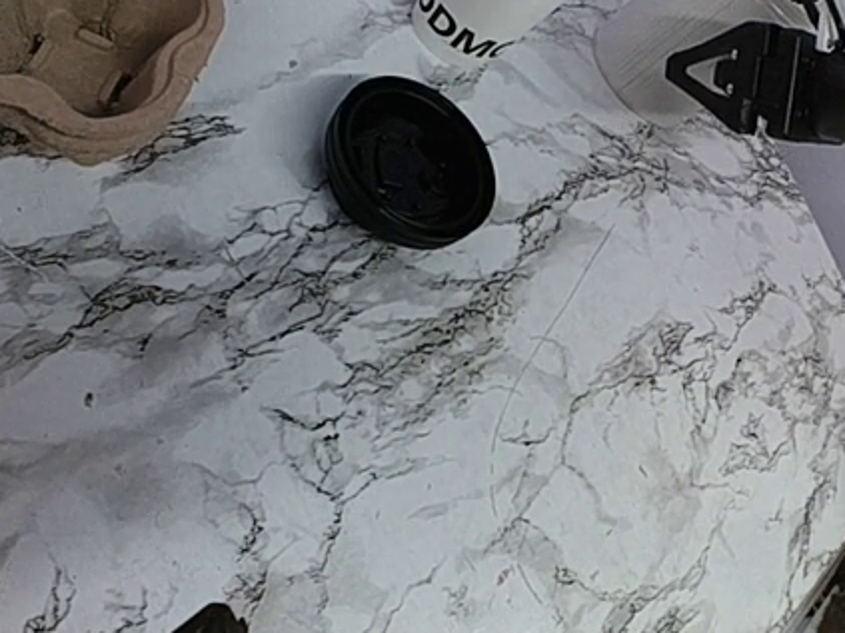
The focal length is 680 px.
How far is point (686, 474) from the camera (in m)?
0.386
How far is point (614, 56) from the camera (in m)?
0.496
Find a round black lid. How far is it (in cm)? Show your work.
Pixel: (406, 158)
Edge pixels: (344, 102), (472, 230)
Size in the image = sqrt((472 - 344)^2 + (230 - 102)^2) = 181 px
Real size ≈ 8.7 cm
Depth = focal length * real size / size in the image = 680 * 8.7 / 181 = 32.7 cm
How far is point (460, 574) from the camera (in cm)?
27.5
